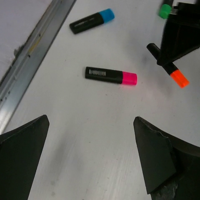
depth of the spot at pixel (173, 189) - 75 millimeters
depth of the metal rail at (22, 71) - 295 millimeters
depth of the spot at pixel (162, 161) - 87 millimeters
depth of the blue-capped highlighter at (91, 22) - 349 millimeters
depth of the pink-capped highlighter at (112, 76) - 322 millimeters
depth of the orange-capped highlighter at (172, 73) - 288 millimeters
